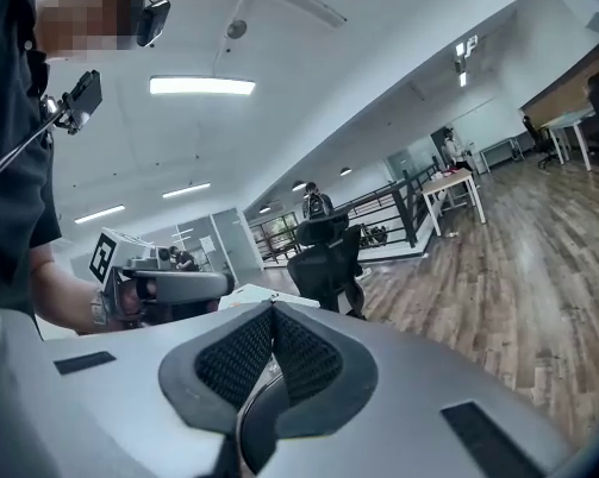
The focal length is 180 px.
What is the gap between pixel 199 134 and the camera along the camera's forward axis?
9.197ft

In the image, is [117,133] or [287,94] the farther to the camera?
[287,94]

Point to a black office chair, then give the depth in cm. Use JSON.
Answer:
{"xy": [326, 256], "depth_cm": 97.3}

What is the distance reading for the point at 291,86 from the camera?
2497mm

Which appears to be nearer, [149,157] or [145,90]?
[145,90]

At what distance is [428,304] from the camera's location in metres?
1.390

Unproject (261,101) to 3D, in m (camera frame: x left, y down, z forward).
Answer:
(0.634, -2.516, 2.655)

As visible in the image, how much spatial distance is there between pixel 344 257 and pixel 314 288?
250 mm

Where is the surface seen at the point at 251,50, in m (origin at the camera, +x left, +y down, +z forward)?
(0.552, -2.539, 1.577)

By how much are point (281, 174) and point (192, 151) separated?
208.1cm

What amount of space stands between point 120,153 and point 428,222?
19.113 feet

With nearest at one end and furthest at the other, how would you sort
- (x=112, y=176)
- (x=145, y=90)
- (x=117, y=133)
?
(x=145, y=90), (x=117, y=133), (x=112, y=176)

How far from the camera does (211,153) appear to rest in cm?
363.3

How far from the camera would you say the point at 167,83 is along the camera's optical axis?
970 mm

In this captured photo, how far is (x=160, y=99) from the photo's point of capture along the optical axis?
5.279ft

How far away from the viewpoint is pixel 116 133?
163.3 cm

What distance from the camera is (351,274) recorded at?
119.4 cm

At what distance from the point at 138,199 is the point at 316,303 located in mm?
5113
